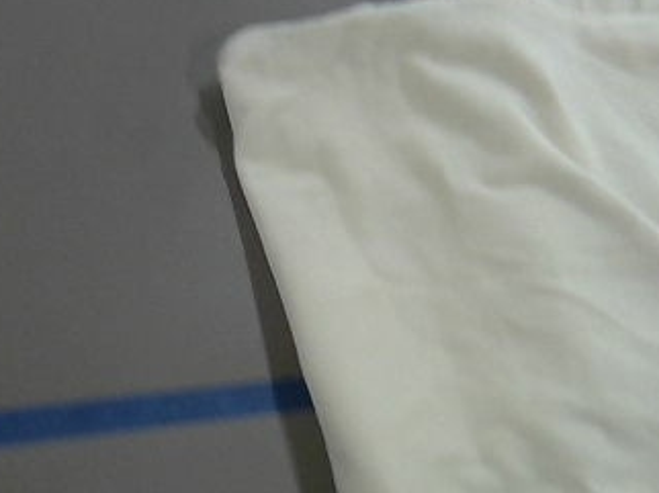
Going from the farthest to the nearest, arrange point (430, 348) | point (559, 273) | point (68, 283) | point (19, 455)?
point (559, 273) → point (430, 348) → point (68, 283) → point (19, 455)

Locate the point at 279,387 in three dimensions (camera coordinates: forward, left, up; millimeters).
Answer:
(254, 13, -38)

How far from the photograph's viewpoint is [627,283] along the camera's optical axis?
29.8cm

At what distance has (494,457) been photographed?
26.1 cm

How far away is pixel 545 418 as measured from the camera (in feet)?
0.883

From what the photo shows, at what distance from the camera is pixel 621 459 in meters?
0.271

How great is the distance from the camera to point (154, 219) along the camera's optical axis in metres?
0.263

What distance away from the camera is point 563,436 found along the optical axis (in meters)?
0.268

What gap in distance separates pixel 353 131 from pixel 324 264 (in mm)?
45

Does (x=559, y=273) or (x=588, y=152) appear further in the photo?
(x=588, y=152)

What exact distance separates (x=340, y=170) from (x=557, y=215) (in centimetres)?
7.0

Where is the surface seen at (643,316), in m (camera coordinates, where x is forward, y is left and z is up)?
(0.295, -0.097, -0.022)

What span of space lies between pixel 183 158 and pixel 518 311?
0.353ft

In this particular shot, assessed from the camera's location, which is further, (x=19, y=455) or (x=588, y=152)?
(x=588, y=152)

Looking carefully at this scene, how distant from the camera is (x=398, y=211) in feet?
0.931

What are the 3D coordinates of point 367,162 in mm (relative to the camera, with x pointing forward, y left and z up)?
(287, -11, 25)

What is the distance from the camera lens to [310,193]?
0.279 m

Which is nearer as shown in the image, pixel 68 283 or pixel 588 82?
pixel 68 283

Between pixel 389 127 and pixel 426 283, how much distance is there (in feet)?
0.167

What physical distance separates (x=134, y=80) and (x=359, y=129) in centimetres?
6.8

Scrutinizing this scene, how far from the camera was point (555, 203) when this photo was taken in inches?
11.80

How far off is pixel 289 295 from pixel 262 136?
1.96 inches

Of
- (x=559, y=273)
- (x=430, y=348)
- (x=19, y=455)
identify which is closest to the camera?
(x=19, y=455)
